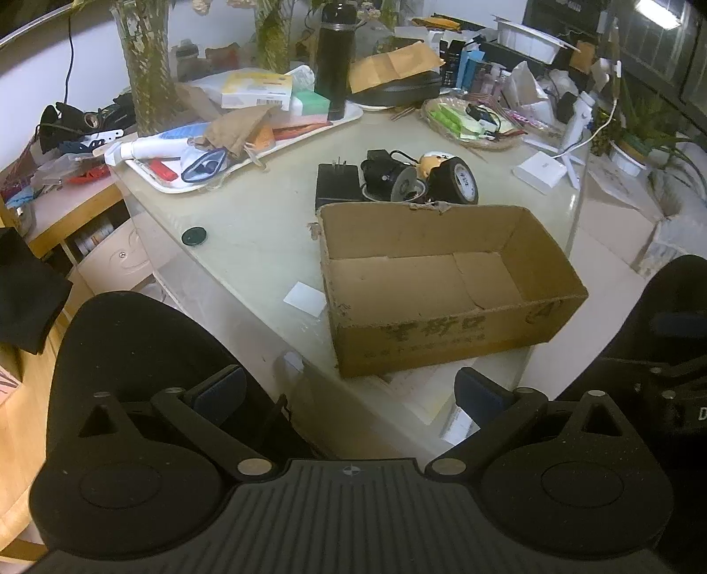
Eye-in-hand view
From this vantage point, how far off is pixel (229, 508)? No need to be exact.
5 cm

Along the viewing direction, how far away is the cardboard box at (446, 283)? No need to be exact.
34 cm

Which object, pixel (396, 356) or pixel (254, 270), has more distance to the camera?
pixel (254, 270)

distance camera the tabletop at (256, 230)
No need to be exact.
37 cm

